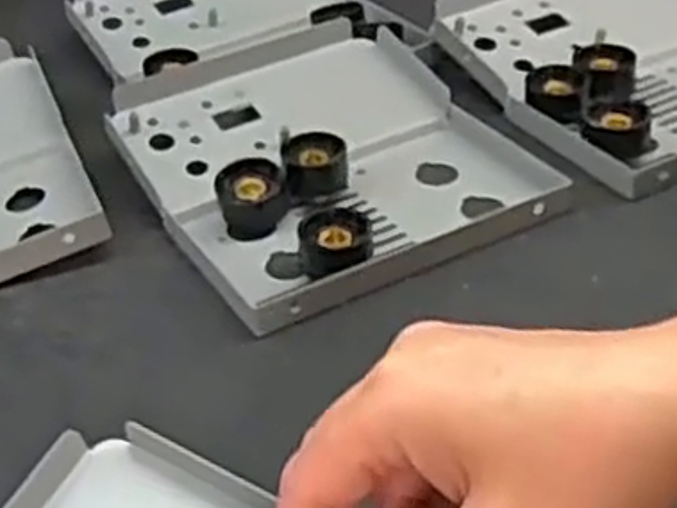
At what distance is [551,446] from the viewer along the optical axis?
262mm

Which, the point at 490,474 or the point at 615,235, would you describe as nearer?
the point at 490,474

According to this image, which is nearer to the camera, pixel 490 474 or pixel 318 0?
pixel 490 474

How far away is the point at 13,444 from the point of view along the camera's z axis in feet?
1.317

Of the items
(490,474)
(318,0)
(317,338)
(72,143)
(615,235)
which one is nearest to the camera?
(490,474)

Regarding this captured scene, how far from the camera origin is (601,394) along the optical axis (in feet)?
0.875

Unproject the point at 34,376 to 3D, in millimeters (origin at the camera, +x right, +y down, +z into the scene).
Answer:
(-116, 47, 429)

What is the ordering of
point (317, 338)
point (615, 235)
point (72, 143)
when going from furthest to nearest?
point (72, 143), point (615, 235), point (317, 338)

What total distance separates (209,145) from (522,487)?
319mm

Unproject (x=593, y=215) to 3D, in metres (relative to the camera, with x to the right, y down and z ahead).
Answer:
(0.109, -0.017, 0.499)

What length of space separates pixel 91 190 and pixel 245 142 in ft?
0.252

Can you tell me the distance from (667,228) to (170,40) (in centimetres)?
31.1

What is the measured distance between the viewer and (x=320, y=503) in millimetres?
288

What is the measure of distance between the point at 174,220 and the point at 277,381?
11.7cm

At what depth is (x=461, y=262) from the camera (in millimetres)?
473

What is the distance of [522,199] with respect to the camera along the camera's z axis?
508mm

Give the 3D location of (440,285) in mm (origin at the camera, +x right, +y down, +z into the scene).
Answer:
(41, 13, 463)

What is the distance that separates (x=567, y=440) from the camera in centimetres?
26.2

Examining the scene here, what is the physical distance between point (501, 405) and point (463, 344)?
0.021 meters

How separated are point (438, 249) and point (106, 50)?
0.272 m

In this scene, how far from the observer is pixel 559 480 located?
0.260 metres

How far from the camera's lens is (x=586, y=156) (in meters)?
0.527

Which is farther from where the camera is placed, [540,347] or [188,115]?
[188,115]
